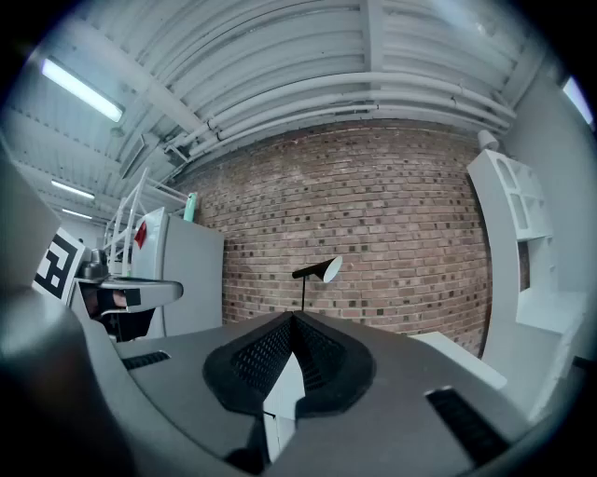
sensor-to-spot at pixel (293, 238) distance: 39 inches
can see the lamp: Yes
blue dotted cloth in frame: No
